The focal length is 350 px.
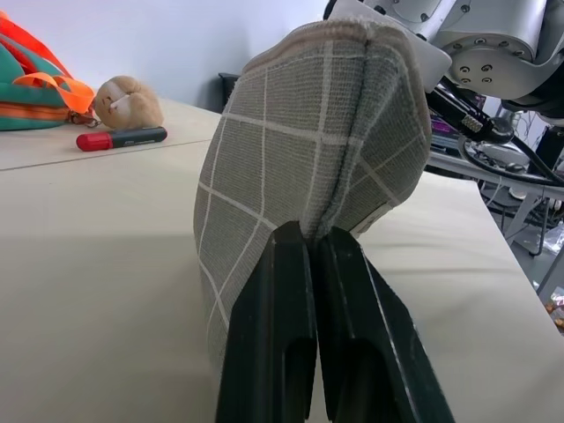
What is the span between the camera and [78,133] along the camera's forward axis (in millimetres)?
386

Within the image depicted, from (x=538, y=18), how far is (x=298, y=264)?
0.24 m

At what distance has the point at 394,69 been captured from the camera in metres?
0.08

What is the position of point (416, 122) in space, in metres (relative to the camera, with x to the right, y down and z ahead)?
(0.039, -0.026, 0.098)

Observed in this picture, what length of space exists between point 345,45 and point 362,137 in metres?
0.02

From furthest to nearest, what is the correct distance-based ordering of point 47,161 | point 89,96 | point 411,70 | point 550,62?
1. point 89,96
2. point 47,161
3. point 550,62
4. point 411,70

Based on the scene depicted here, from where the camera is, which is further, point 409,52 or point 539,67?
point 539,67

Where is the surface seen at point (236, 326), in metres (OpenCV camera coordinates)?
(-0.008, 0.021, 0.063)

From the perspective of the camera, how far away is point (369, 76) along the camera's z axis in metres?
0.08

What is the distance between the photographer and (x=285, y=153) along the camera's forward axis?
10.7 centimetres

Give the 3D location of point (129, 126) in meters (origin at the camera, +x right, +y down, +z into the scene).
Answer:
(-0.184, -0.108, 0.429)

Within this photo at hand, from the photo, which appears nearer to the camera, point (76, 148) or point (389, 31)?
point (389, 31)

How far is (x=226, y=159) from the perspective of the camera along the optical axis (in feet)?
0.49

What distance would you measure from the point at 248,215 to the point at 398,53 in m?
0.07

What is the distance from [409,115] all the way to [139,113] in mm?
398

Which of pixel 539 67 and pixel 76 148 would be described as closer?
pixel 539 67

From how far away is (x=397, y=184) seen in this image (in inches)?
4.60

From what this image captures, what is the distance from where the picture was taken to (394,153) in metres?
0.10

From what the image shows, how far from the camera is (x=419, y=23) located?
20.8 centimetres

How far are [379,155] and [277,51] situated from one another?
50 millimetres

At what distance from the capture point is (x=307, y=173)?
0.09 meters

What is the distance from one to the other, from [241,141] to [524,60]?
0.20 meters

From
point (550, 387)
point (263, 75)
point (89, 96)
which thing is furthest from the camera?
point (89, 96)
